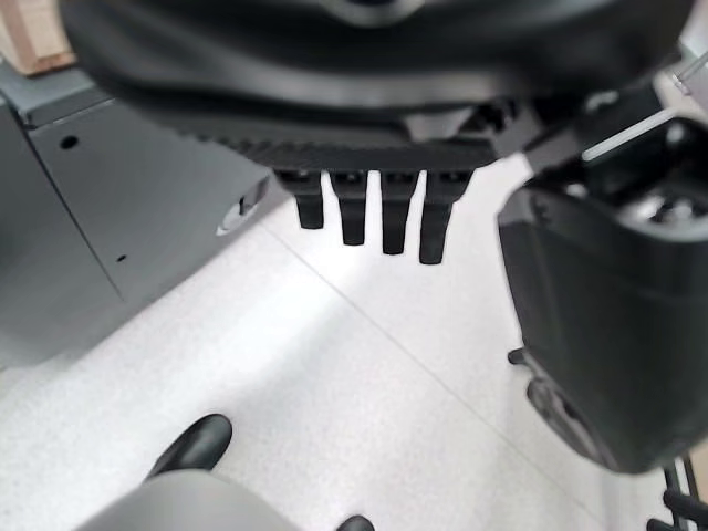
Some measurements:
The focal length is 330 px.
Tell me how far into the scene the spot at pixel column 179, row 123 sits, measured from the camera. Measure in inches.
2.5 inches
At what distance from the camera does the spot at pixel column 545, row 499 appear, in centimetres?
65.7 centimetres
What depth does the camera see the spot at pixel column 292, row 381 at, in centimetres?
55.6 centimetres
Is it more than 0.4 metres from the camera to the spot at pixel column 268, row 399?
Yes
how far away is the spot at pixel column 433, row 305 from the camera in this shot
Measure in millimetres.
739 millimetres
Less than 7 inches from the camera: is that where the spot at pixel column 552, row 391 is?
Yes
